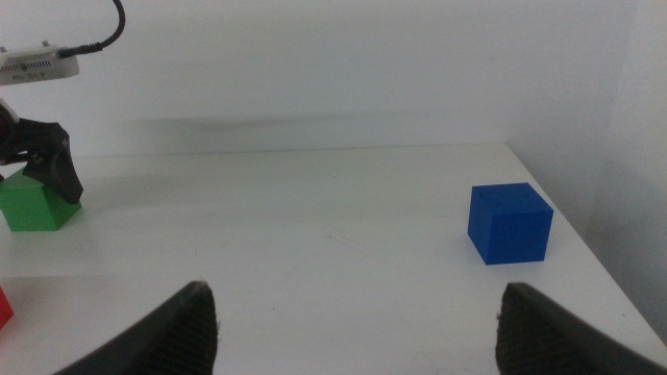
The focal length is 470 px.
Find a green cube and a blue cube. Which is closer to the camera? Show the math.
Green cube: pixel (35, 209), depth ≈ 47.6 cm
Blue cube: pixel (511, 218), depth ≈ 37.3 cm
Comparison: 37.3 < 47.6
Answer: blue cube
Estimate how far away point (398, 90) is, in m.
0.61
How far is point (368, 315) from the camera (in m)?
0.35
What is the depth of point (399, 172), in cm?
57.3
